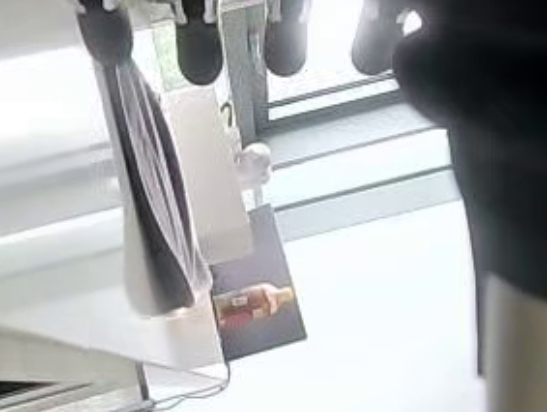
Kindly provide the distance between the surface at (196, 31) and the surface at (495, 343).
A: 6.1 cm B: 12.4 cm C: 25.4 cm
B: 12.4 cm

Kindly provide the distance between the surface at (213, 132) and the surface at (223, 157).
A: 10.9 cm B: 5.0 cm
B: 5.0 cm

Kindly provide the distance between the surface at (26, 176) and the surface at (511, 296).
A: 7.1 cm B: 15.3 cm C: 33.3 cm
B: 15.3 cm

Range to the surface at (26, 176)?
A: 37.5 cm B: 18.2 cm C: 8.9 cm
B: 18.2 cm

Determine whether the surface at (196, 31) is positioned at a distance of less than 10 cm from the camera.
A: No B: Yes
A: No

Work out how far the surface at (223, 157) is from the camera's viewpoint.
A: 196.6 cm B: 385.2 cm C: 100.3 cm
C: 100.3 cm

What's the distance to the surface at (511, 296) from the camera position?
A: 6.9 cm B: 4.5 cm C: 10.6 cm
A: 6.9 cm

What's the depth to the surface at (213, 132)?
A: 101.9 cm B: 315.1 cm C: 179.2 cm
A: 101.9 cm

